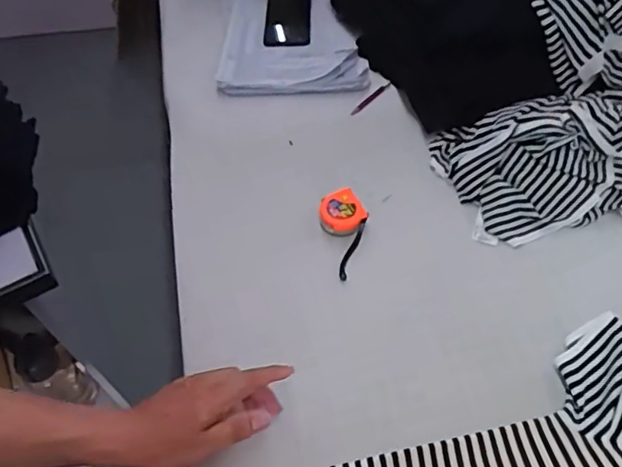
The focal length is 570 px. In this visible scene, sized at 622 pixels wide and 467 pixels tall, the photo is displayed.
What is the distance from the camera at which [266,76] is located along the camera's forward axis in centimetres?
88.4

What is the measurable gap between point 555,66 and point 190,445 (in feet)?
2.026

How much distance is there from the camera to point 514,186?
28.07 inches

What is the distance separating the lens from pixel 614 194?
69.8 cm

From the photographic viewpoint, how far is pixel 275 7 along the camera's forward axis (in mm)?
1041

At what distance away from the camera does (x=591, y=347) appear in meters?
0.603

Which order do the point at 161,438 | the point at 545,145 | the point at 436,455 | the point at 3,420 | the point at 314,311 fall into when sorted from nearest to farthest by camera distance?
the point at 3,420 < the point at 161,438 < the point at 436,455 < the point at 545,145 < the point at 314,311

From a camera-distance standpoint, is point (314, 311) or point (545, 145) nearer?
point (545, 145)

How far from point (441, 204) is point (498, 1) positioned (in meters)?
0.265

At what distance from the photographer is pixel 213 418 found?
1.654 ft

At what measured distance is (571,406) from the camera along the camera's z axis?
565 millimetres

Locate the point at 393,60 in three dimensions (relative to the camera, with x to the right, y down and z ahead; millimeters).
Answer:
(120, -249, 822)

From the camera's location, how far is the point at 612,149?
689 mm

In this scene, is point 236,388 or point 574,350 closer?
point 236,388

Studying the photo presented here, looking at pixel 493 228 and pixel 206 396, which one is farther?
pixel 493 228

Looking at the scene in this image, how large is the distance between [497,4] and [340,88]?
246mm

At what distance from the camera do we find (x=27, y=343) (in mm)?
1182

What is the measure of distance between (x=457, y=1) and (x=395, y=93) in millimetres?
151

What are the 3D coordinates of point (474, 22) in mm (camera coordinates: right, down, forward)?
(215, -276, 740)

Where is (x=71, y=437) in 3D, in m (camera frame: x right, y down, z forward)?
(-0.184, 0.157, 0.455)

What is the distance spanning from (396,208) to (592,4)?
1.139 ft

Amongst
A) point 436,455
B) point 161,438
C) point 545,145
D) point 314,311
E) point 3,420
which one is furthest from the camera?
point 314,311

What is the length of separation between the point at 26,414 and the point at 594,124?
2.193 ft
